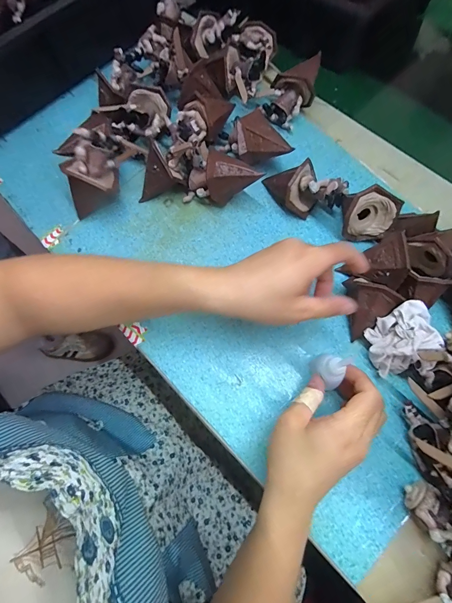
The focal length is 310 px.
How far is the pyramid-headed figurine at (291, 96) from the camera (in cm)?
43.9
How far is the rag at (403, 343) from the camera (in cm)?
32.3
